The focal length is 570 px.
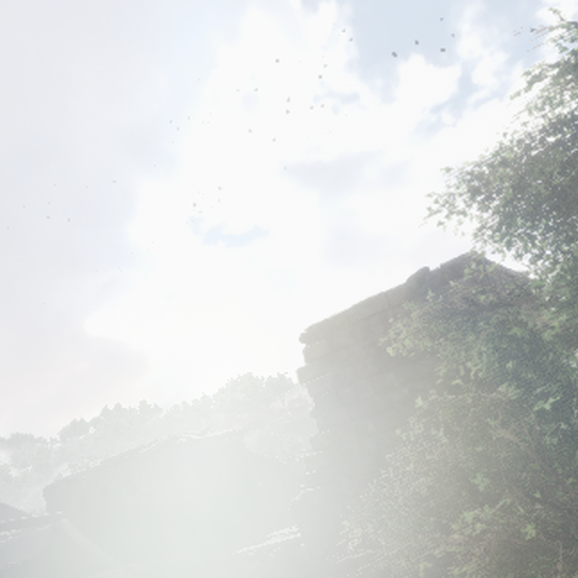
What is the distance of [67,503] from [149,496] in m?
6.87

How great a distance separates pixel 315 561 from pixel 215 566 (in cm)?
1316

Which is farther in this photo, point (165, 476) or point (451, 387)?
point (165, 476)

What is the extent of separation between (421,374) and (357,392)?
150 centimetres

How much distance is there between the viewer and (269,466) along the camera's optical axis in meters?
33.8

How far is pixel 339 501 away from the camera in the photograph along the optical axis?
13.1 metres

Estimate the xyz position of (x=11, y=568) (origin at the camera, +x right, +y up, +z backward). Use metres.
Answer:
(-13.04, -13.16, -23.57)

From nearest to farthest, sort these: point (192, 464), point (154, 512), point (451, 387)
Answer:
1. point (451, 387)
2. point (154, 512)
3. point (192, 464)

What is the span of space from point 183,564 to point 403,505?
786 inches

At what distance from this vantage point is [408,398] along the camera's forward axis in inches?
496

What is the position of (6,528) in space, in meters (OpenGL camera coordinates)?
(-12.16, -10.33, -21.82)

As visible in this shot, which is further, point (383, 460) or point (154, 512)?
point (154, 512)

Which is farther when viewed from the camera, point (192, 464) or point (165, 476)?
point (192, 464)

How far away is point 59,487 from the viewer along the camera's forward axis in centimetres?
2791

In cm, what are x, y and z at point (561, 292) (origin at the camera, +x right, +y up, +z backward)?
(232, -12, -543)

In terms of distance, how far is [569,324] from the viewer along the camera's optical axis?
17.8 feet

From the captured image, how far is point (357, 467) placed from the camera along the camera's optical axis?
42.7 ft

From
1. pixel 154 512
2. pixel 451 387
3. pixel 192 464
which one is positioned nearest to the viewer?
pixel 451 387

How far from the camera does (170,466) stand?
83.4 feet

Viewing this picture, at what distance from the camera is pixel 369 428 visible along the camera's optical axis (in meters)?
13.0

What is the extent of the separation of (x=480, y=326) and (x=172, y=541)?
68.5 feet

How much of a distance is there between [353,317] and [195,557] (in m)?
16.4

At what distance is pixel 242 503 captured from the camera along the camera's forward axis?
30498 millimetres
